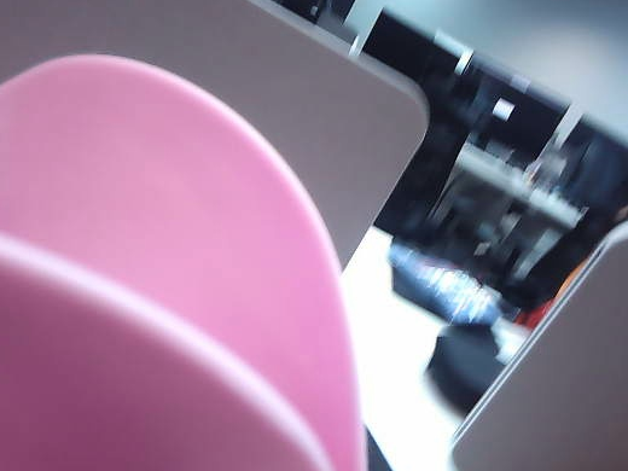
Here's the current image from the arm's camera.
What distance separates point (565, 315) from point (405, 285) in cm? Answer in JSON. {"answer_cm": 54.1}
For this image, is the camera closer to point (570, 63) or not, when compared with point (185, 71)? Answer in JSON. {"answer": false}
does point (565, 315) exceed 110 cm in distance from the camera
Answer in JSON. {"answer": false}
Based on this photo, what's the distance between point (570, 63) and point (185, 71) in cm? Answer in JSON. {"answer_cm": 456.8}
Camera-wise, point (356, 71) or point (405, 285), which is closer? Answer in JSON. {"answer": "point (356, 71)"}
